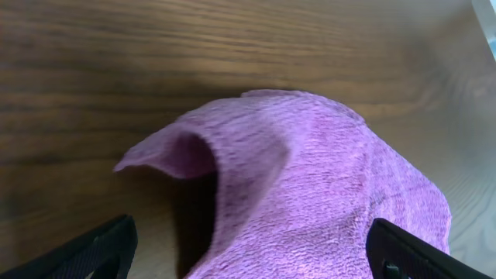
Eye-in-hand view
Compared with the jaws, is the cloth seen at (x=314, y=177) on the left or the right?

Relative to my fingers, the cloth seen at (x=314, y=177) is on my right.

Along the direction of approach, how far does the cloth seen at (x=314, y=177) lie ahead of the tips?

The approach-axis offset between the TCP and the cloth seen at (x=314, y=177) is 7.5 centimetres.

